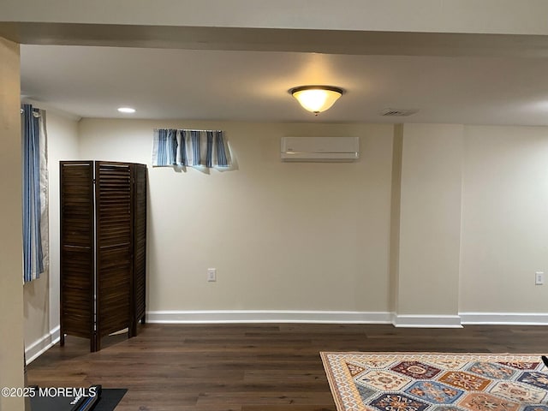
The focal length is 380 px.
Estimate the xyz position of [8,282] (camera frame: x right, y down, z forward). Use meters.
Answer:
(-0.84, 0.24, 1.21)

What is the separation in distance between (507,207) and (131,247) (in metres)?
3.98

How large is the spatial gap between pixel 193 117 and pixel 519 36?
125 inches

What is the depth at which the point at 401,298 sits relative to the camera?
411cm

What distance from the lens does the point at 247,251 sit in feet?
13.8

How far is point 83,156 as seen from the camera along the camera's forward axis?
401 cm

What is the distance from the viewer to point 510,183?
4.20 meters

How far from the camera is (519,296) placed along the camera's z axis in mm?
4266

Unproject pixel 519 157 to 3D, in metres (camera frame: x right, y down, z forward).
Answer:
(2.68, -0.52, 4.19)

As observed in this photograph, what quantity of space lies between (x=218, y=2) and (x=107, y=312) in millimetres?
3054

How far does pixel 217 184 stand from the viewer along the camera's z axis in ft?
13.5

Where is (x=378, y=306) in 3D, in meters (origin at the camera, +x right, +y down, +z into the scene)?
(1.16, 1.13, 4.25)

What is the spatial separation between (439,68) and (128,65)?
1.71m

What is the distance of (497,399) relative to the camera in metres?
2.69

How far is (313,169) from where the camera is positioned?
4160mm

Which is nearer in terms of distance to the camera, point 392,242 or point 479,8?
point 479,8

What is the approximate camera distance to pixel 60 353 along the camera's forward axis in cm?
336

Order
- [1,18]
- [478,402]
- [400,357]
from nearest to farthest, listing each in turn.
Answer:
[1,18], [478,402], [400,357]

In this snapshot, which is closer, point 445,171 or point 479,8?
point 479,8

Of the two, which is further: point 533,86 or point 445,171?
point 445,171

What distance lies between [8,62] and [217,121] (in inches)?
114

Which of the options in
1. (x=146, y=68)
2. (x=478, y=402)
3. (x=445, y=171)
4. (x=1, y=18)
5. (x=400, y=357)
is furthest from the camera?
(x=445, y=171)

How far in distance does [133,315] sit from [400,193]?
2950 mm
